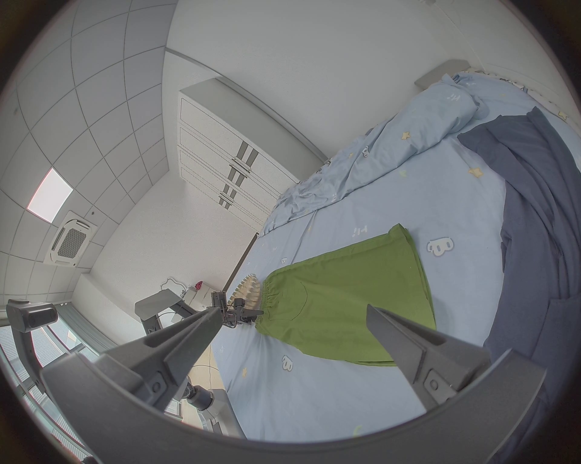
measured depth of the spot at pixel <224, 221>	3.6 m
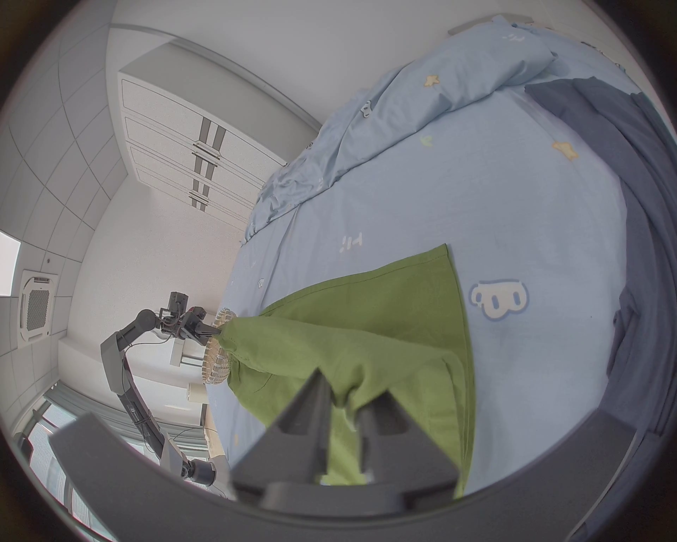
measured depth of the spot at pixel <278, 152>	1.1 m
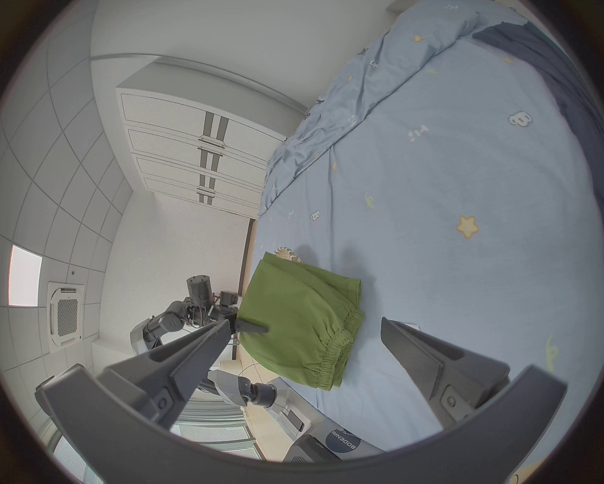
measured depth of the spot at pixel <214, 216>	3.2 m
